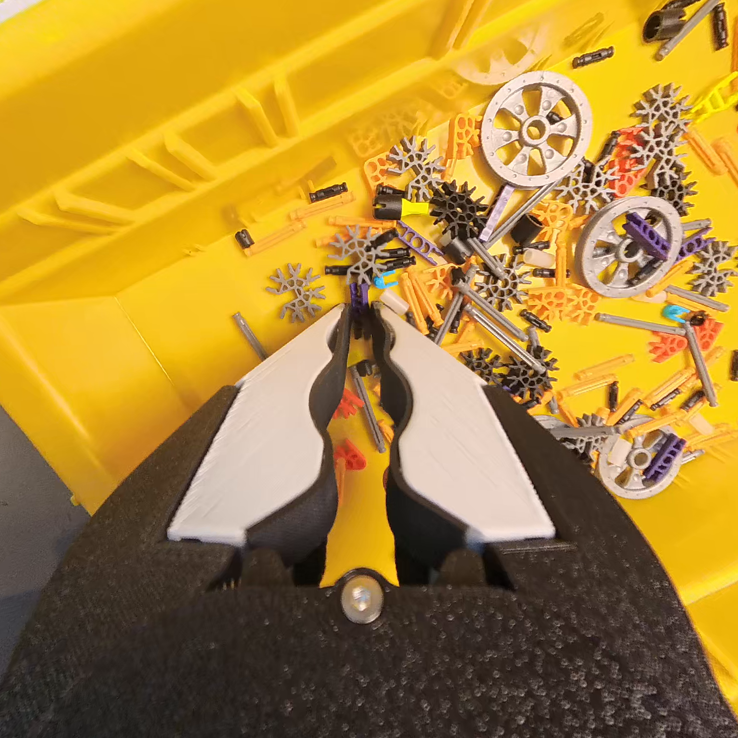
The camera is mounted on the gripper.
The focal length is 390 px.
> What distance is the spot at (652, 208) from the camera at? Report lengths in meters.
0.139
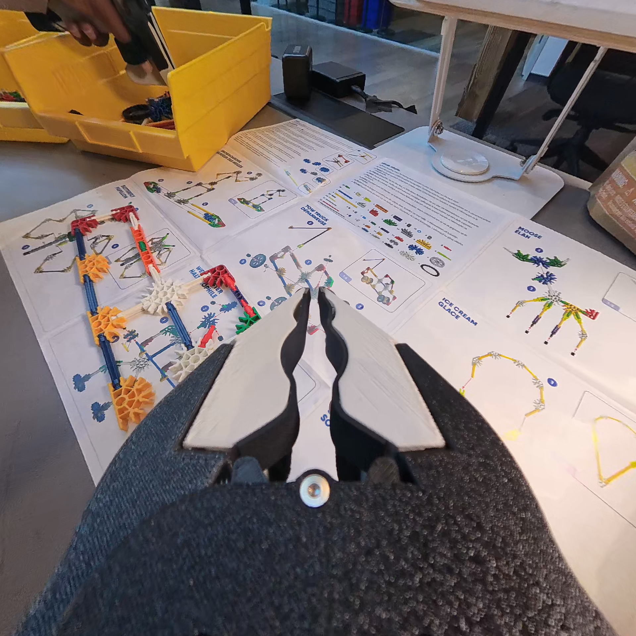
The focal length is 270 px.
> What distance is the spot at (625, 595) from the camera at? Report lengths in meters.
0.135
